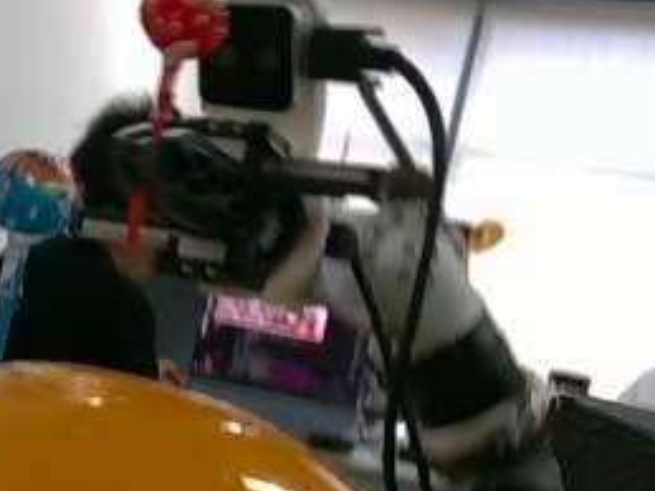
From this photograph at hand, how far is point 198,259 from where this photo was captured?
1.210ft

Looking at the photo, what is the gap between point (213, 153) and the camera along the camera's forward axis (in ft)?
1.129

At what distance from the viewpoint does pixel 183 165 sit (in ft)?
1.129

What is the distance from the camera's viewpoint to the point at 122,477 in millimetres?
173

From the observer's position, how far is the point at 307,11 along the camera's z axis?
1.196 ft

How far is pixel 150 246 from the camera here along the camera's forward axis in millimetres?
364

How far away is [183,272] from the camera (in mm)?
373

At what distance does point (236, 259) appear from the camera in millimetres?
366

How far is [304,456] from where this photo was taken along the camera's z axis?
212 mm
